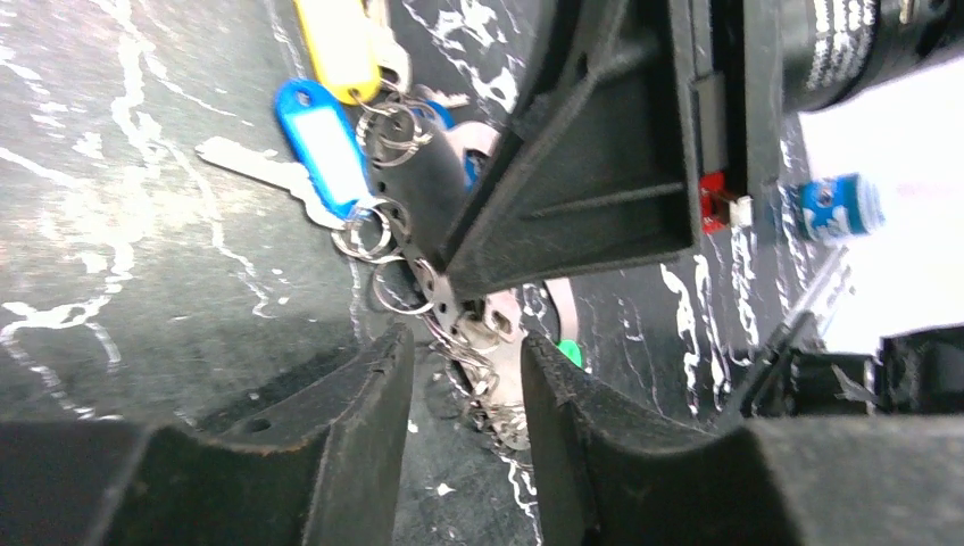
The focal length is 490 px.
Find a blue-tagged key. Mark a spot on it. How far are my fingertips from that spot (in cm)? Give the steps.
Where the fingertips would meet: at (465, 336), depth ≈ 14.9 cm
Blue-tagged key: at (313, 118), depth ≈ 16.0 cm
Ahead = object depth - fingertip depth = 16.0 - 14.9 = 1.1 cm
Right of the fingertips ≈ -5.0 cm
Down from the fingertips ≈ -7.0 cm
Distance = sqrt(ahead^2 + right^2 + down^2) = sqrt(1.1^2 + (-5.0)^2 + (-7.0)^2) = 8.7 cm
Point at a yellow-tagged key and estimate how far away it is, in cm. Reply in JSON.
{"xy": [335, 27], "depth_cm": 16.9}
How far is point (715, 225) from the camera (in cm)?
15.0
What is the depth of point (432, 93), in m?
0.199
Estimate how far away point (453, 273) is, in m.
0.163
